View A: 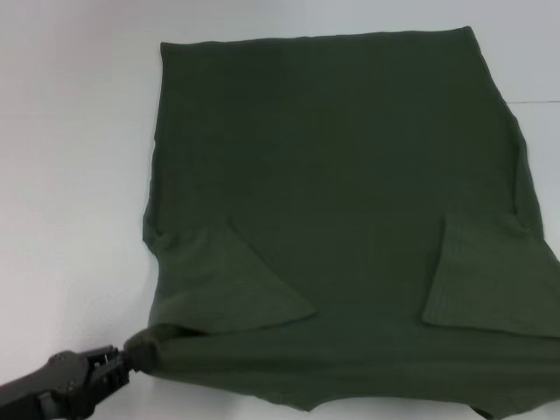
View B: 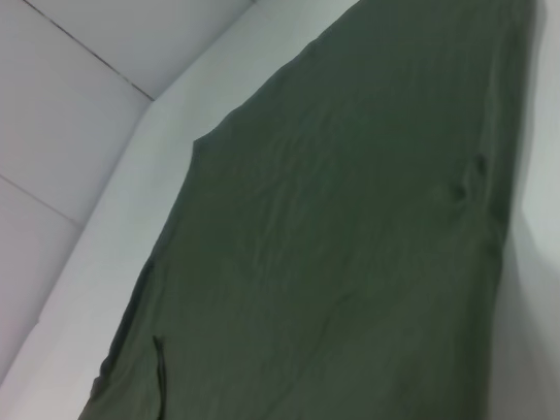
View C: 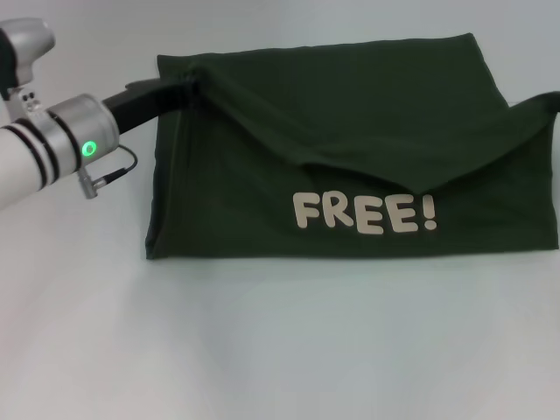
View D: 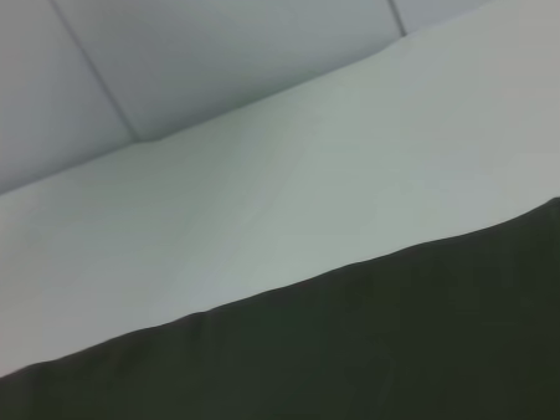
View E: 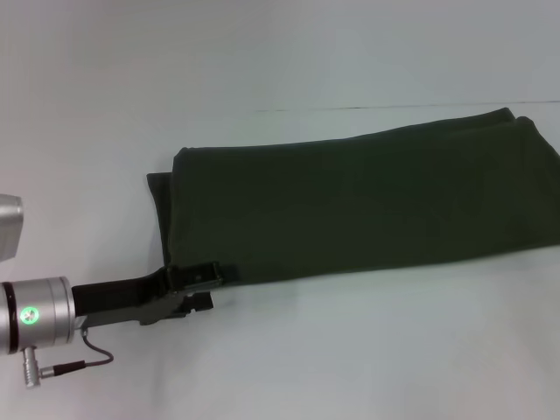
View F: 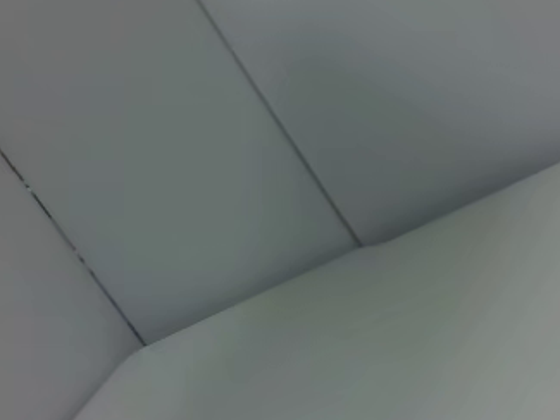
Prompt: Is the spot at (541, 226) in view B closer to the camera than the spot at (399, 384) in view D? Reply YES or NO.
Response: YES

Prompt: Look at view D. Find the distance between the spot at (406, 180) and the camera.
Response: 24.3in

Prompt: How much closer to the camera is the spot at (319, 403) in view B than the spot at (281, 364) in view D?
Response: 4.9in

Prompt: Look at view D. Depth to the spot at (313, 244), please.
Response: 23.7in

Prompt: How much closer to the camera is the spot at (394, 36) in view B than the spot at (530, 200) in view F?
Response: 15.3in

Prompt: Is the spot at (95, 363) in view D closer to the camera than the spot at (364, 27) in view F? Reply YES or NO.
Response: YES

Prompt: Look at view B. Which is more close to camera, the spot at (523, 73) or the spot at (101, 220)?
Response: the spot at (523, 73)

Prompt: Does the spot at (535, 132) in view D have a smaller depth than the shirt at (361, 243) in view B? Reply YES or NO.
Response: NO

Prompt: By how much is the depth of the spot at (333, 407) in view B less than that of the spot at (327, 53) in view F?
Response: 29.4in

